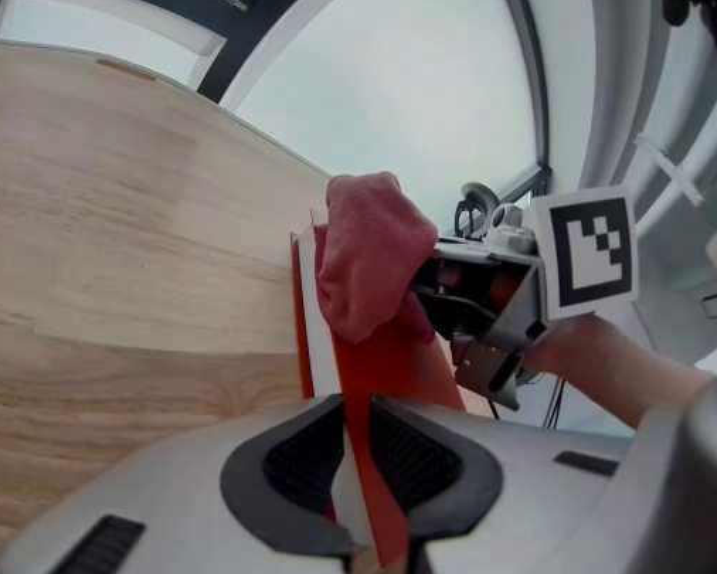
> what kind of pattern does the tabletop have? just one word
woodgrain
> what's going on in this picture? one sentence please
a gripper with black fingers is at a red book-like object by a wooden tabletop, while a second gripper with a black and white tag holds a reddish cloth against it.
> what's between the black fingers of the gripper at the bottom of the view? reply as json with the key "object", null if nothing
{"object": "red book"}
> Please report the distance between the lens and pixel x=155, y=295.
Close to 8.8cm.
